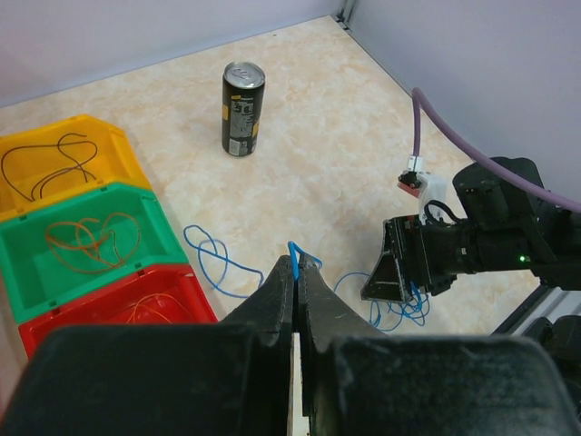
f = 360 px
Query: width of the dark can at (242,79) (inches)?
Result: About 2.1 inches.
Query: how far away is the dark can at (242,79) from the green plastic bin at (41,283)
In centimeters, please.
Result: About 36.3 centimeters apart.
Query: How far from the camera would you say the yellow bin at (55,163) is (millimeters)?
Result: 492 millimeters from the camera.
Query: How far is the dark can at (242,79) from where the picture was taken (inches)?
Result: The dark can at (242,79) sits about 18.4 inches away.
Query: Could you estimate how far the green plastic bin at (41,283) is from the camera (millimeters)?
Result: It's roughly 436 millimeters from the lens.
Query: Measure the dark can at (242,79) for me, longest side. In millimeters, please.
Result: Around 144 millimeters long.
